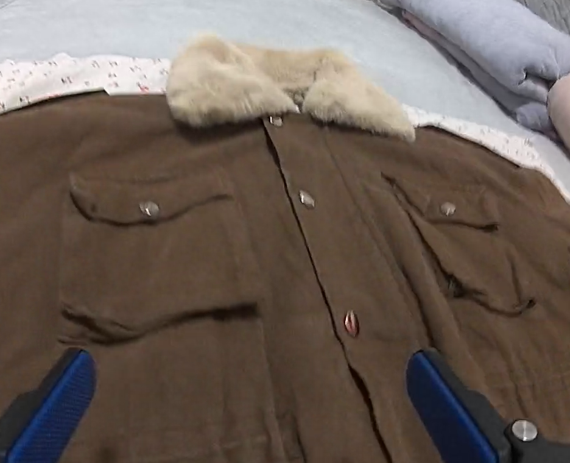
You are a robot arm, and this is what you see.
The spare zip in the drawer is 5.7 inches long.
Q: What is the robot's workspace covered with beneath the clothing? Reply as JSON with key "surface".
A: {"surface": "light grey-blue fabric and a white patterned cloth"}
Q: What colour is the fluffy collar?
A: The fluffy collar is beige.
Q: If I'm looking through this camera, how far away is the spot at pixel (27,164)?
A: 9.2 in
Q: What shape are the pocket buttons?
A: Small and round
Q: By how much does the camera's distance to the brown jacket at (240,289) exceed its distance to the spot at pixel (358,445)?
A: 1.9 in
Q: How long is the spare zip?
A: The spare zip is 5.7 inches long.
